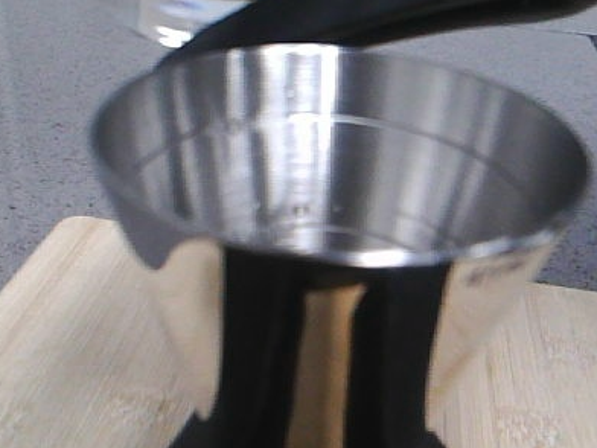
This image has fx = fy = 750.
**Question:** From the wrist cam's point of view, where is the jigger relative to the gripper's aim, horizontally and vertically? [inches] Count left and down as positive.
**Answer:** (-0.2, -1.6)

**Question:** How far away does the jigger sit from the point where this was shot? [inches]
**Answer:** 3.8

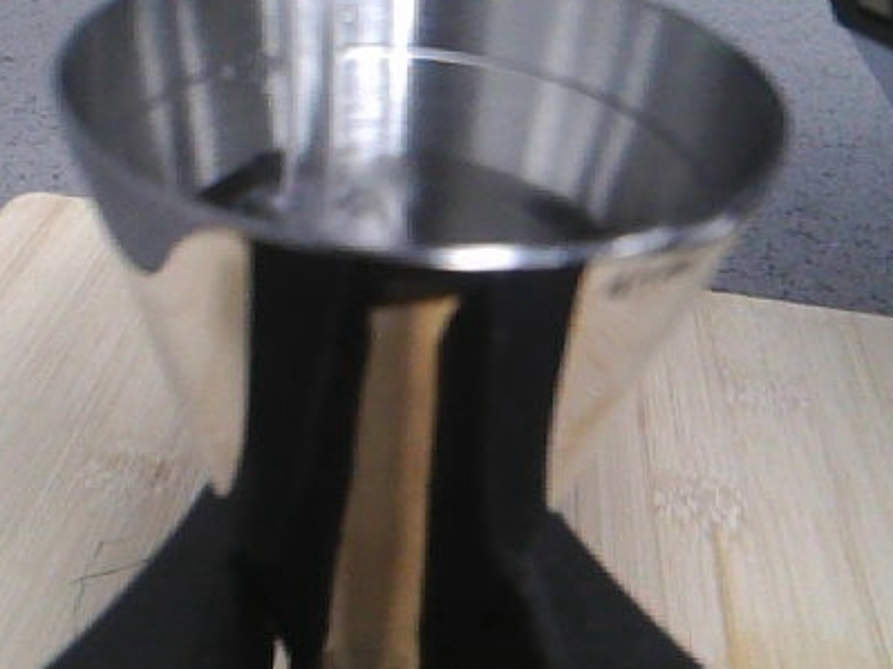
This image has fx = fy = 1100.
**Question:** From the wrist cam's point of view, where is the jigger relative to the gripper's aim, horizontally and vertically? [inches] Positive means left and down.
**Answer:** (-0.1, -2.0)

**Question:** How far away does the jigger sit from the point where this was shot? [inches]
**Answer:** 2.1

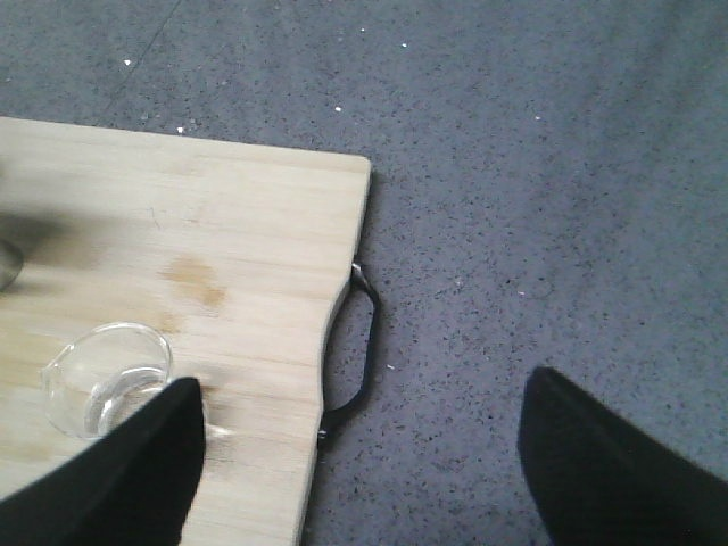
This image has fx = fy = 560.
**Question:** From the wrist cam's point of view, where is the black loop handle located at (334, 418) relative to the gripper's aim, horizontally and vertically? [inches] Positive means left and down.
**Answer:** (0.6, 3.9)

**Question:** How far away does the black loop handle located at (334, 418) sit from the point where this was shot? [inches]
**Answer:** 10.9

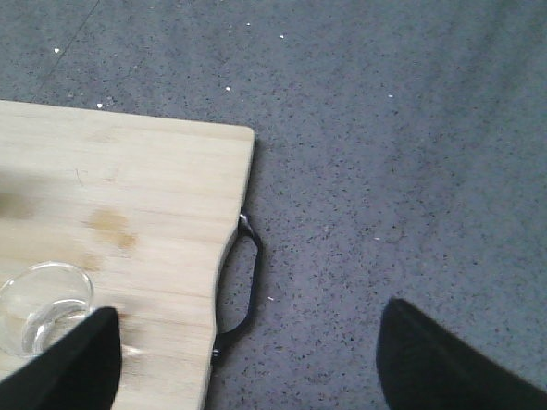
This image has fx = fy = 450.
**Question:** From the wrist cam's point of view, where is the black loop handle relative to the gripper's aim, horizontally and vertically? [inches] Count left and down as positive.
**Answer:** (0.6, 3.9)

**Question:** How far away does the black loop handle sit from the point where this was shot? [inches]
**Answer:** 10.9

